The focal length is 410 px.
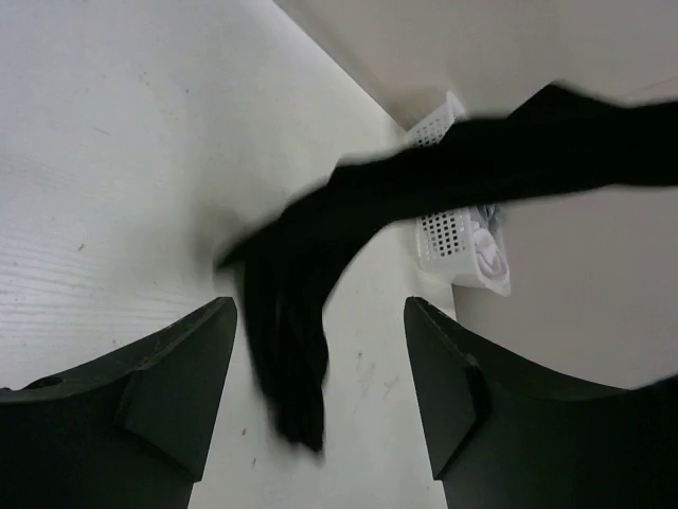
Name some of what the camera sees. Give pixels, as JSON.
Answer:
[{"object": "hanging clothes", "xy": [298, 318]}]

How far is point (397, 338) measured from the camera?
597 millimetres

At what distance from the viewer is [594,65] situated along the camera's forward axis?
68.4cm

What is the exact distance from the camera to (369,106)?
0.679m

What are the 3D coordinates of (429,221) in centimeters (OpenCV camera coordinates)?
(17.1, -6.8, 71.8)

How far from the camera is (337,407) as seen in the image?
44.8 centimetres

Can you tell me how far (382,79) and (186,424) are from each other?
27.70 inches

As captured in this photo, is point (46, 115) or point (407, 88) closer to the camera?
point (46, 115)

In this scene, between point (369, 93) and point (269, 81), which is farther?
point (369, 93)

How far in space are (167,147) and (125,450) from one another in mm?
303

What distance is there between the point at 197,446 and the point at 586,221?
853 mm

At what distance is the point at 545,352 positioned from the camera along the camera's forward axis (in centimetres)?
77.2

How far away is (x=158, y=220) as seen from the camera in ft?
1.022

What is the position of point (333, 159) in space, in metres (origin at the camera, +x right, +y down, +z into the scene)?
(0.003, -0.133, 0.546)

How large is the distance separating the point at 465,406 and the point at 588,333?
79.5cm

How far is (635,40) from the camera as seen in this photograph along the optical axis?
63.3 cm

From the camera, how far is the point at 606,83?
72.7 centimetres

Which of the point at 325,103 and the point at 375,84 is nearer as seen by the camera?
the point at 325,103
